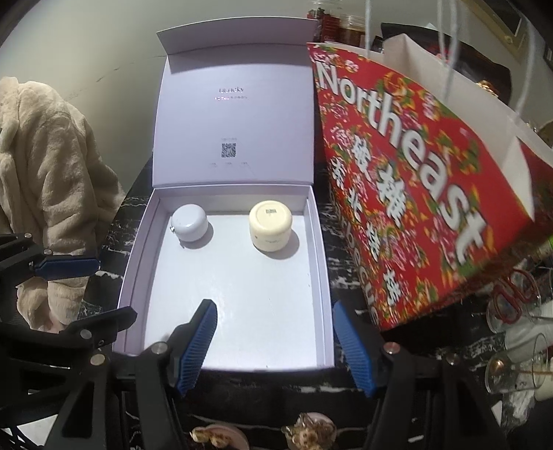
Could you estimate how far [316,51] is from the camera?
0.534ft

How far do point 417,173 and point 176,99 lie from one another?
308mm

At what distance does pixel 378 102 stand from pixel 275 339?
0.812ft

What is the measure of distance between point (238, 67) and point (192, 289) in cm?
30.8

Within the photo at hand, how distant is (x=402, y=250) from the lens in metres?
0.156

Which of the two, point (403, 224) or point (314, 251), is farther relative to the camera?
point (314, 251)

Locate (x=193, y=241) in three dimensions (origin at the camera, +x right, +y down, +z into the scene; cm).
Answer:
(-11.5, 2.2, 29.9)

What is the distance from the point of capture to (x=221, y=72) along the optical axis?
0.262 metres

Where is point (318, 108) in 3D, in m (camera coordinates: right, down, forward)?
(0.058, -0.162, 0.281)

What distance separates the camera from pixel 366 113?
0.153 meters

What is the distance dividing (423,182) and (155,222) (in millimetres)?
311

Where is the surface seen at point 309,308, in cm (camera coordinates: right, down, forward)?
(3.9, 9.8, 25.3)

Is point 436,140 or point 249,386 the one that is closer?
point 436,140

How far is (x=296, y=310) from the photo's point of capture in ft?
0.823

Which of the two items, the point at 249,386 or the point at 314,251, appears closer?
the point at 249,386

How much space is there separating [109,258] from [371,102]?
383mm

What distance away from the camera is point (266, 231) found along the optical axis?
26.0 centimetres

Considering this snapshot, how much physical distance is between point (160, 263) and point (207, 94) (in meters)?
0.241

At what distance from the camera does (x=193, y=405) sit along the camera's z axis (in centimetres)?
17.8

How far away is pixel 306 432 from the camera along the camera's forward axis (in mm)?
137

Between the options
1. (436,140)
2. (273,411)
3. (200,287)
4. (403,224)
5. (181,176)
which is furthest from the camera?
(181,176)

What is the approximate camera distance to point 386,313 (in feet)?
0.640

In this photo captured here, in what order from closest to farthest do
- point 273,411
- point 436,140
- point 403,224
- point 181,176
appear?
point 436,140 < point 403,224 < point 273,411 < point 181,176
